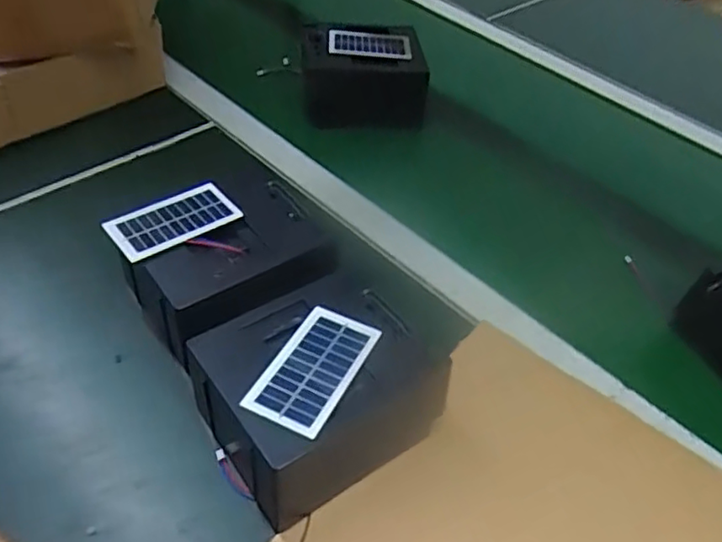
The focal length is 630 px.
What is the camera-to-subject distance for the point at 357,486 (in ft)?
1.38

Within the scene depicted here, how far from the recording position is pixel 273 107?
0.75m

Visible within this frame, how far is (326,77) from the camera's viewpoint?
0.68 metres

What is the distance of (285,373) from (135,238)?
0.17 meters

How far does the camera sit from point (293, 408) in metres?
0.38

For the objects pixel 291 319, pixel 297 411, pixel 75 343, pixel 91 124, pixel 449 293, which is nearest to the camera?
pixel 297 411

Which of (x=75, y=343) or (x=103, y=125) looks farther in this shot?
(x=103, y=125)

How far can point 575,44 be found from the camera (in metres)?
1.02

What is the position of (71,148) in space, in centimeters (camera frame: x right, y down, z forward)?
(-29.8, -12.6, 64.5)

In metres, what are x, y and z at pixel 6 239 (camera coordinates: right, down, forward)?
(-0.316, -0.028, 0.559)

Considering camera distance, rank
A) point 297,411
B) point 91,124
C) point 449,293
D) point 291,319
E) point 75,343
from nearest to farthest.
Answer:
1. point 297,411
2. point 291,319
3. point 75,343
4. point 449,293
5. point 91,124

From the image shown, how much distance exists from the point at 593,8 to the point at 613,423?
0.76m

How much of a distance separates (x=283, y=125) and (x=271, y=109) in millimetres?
39

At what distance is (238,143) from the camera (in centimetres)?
67.5

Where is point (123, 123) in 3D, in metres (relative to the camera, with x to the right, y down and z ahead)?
(-0.260, -0.162, 0.688)

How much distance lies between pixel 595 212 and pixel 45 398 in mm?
579

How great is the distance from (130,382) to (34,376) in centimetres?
7.0

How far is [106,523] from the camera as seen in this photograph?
399mm

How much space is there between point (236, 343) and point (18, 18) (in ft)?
1.40

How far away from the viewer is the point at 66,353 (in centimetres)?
48.5

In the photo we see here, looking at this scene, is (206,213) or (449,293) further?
(449,293)

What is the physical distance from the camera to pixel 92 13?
0.59 m

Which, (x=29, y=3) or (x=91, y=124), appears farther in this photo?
(x=91, y=124)
